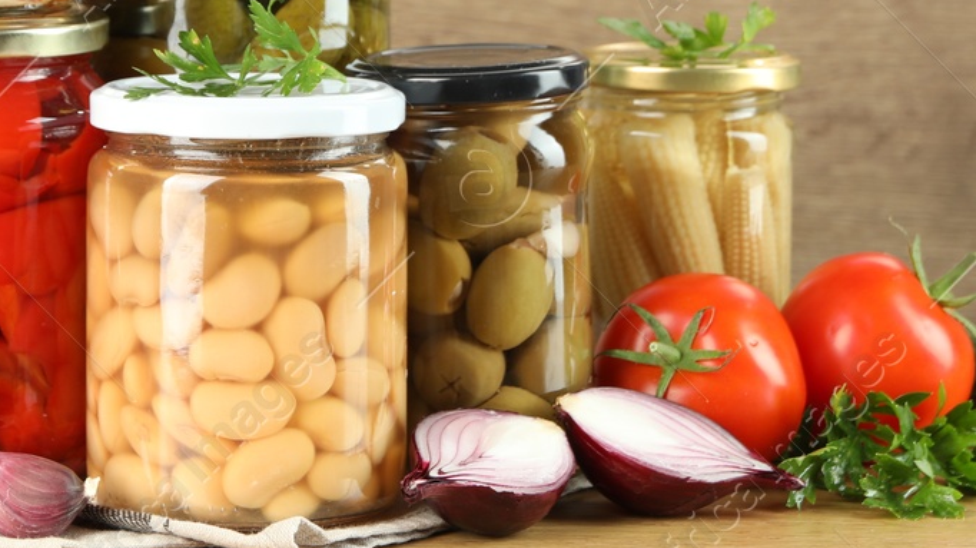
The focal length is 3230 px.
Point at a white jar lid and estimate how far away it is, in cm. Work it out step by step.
Pixel: (251, 113)
Edges: (89, 113), (402, 113)
Size in the image = 402 − 89 = 313 px
Physical size ≈ 8.4 cm
Distance = focal length × physical size ÷ size in the image = 3230 × 8.4 ÷ 313 = 86.7 cm
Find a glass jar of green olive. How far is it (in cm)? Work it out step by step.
Pixel: (495, 222)
Edges: (482, 45), (510, 411)
Size in the image = √((510 − 482)² + (411 − 45)²) = 367 px
Physical size ≈ 10.3 cm
Distance = focal length × physical size ÷ size in the image = 3230 × 10.3 ÷ 367 = 90.7 cm
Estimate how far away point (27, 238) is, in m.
0.908
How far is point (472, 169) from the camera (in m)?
0.903
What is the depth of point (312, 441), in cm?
87.0
